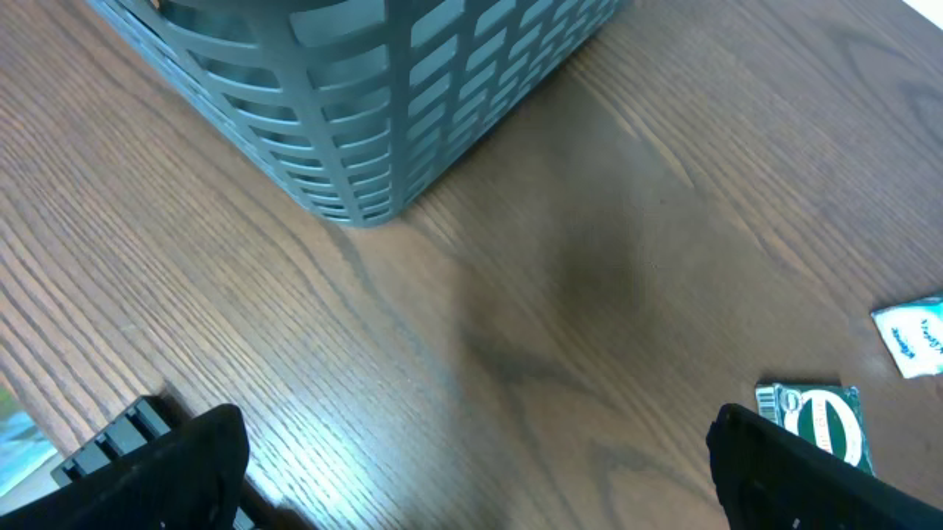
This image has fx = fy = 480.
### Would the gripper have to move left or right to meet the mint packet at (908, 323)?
Right.

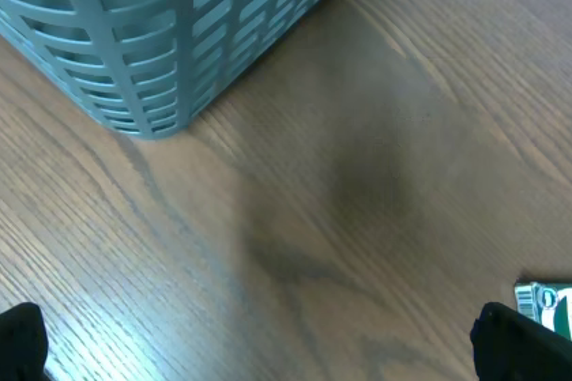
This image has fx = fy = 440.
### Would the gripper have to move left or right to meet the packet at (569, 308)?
Right.

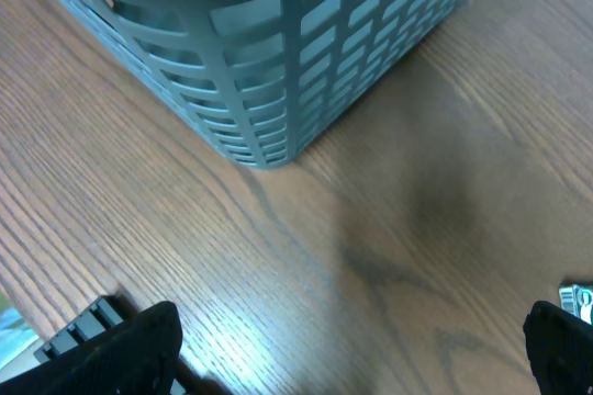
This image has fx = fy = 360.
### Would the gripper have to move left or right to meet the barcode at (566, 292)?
Right.

